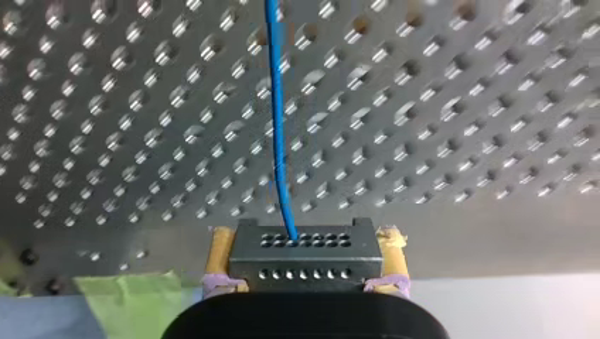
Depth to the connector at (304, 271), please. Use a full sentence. The estimated depth of the connector at (304, 271) from the camera is 10.9 centimetres.
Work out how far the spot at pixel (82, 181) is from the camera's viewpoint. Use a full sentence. Looking through the camera, the spot at pixel (82, 181) is about 22.7 centimetres away.
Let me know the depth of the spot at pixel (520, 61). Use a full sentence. The range from the camera to the spot at pixel (520, 61) is 17.3 centimetres.
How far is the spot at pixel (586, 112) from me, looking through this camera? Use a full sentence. In this image, the depth of the spot at pixel (586, 112) is roughly 18.5 centimetres.
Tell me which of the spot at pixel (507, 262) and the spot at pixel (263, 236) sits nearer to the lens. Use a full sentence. Looking at the spot at pixel (507, 262) and the spot at pixel (263, 236), the camera sits closer to the spot at pixel (263, 236).
